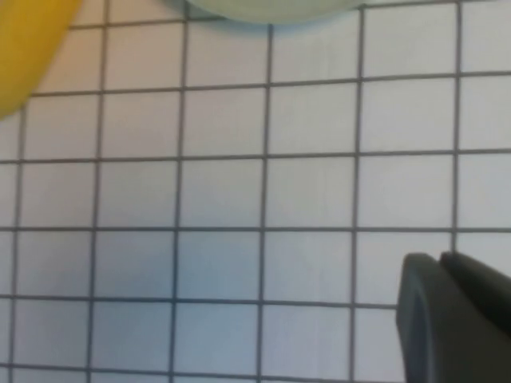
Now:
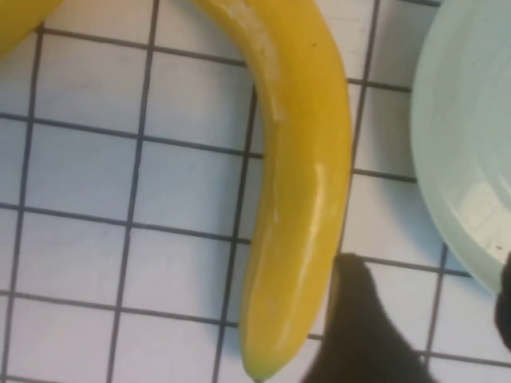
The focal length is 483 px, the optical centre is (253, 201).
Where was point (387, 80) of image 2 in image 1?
out of view
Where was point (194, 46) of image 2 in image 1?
out of view
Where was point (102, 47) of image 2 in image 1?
out of view
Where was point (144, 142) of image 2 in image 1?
out of view
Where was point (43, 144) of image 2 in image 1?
out of view
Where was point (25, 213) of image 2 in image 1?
out of view
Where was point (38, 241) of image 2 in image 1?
out of view
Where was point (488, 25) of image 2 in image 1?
out of view
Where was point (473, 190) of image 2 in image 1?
out of view
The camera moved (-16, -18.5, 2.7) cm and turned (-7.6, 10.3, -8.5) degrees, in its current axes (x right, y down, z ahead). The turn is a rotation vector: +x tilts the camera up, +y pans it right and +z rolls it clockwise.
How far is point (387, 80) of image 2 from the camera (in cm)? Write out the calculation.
In image 1: out of view, so can't triangulate
Depth by eye ~ 22.2 cm
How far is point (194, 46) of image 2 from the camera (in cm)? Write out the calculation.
In image 1: out of view, so can't triangulate
Depth by eye ~ 22.3 cm
